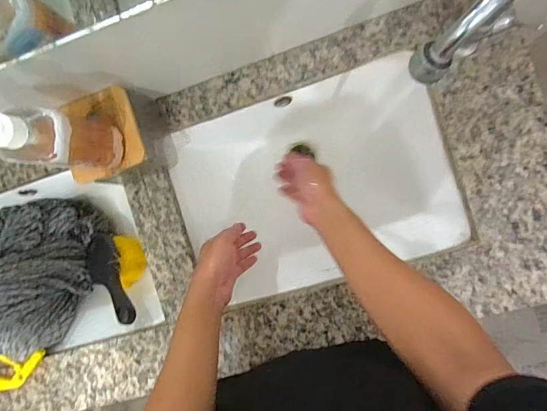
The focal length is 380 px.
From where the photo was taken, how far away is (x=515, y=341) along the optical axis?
1.35m

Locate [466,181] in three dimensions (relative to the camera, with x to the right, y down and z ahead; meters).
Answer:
(0.276, -0.035, 0.541)

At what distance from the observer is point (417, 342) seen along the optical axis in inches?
15.97

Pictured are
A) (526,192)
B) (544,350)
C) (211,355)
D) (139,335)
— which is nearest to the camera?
(211,355)

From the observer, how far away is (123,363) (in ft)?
2.05

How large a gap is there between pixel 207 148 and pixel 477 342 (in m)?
0.51

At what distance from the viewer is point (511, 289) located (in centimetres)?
53.6

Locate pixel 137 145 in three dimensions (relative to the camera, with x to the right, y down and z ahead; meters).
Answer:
(-0.186, -0.082, 0.519)

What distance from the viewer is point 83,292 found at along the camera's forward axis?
0.72m

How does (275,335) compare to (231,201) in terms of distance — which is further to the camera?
(231,201)

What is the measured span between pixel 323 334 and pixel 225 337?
153 mm

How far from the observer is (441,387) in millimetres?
385

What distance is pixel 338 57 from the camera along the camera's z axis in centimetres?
56.1

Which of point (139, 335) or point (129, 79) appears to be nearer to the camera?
point (139, 335)

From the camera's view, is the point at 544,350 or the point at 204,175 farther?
the point at 544,350

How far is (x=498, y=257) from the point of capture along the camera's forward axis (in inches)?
21.17

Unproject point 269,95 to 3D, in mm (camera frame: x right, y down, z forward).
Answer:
(-6, -170, 581)

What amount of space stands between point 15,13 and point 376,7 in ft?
1.43

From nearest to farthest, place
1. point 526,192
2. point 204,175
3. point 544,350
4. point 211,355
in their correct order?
point 211,355
point 526,192
point 204,175
point 544,350

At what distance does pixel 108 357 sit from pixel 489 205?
2.101 ft

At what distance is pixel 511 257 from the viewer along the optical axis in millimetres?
535

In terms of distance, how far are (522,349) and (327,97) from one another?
1253mm

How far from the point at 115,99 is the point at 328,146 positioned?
38.0 cm
